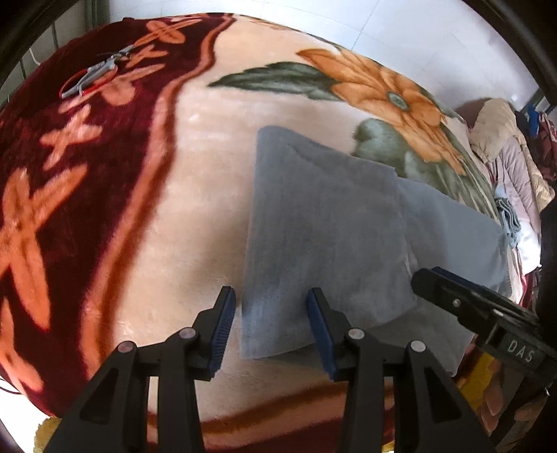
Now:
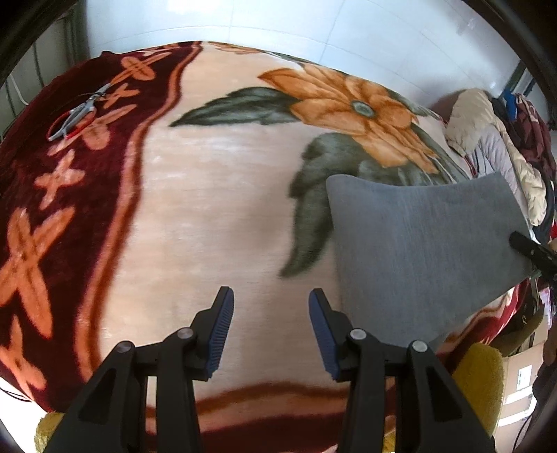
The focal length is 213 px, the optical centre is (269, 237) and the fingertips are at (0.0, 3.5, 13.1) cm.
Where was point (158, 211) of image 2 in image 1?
[199, 175]
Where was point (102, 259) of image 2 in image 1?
[122, 229]
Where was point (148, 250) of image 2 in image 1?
[186, 221]
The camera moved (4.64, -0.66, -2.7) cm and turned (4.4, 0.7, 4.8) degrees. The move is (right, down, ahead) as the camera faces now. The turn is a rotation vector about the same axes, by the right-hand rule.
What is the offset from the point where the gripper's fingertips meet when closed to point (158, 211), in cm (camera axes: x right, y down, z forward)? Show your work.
Match in image 1: (199, 175)
Lens distortion: too large to triangulate
Estimated depth: about 18.2 cm
Right of the camera: about -10.5 cm
Down from the camera: about -2.5 cm
From the fingertips = (right, down, depth) - fingertips = (-10.5, -2.5, 18.2) - (0.0, 3.5, 13.1) = (-10.5, -6.0, 5.1) cm
Between the fingers? no
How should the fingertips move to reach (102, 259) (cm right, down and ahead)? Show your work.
Match in image 1: (122, 229)
Lens distortion: too large to triangulate
Estimated depth: about 14.7 cm
Right of the camera: about -14.9 cm
Down from the camera: about 1.9 cm
From the fingertips = (right, down, depth) - fingertips = (-14.9, 1.9, 14.7) - (0.0, 3.5, 13.1) = (-14.9, -1.6, 1.6) cm
Between the fingers? no
